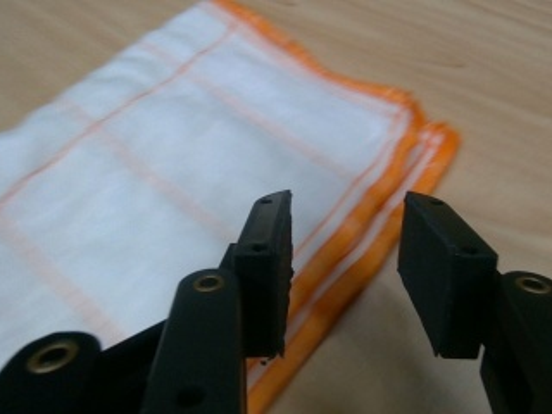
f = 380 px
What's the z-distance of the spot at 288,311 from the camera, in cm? ~12.2 centimetres.
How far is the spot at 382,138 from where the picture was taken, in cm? ~15.5 centimetres.
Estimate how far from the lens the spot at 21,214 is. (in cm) ~15.4 centimetres.
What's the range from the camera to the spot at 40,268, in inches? ~5.6 inches.
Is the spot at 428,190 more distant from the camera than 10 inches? No.
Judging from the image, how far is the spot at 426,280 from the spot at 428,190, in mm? ~68 millimetres.
